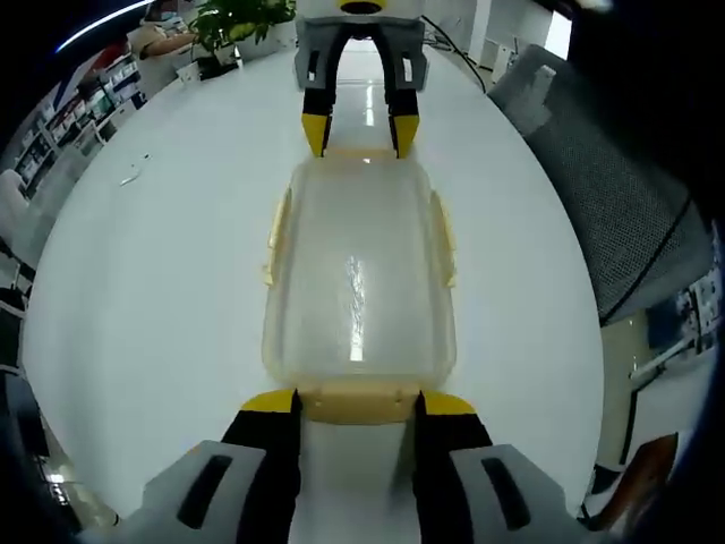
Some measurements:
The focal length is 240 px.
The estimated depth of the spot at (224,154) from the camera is 20.7 cm.
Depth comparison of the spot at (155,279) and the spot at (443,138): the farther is the spot at (443,138).
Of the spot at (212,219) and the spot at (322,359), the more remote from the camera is the spot at (212,219).
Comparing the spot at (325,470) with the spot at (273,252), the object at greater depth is the spot at (273,252).
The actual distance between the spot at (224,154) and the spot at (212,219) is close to 9.7 cm.
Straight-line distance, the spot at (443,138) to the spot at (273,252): 20.8 cm.
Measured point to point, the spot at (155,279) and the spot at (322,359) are 15.9 cm apart.
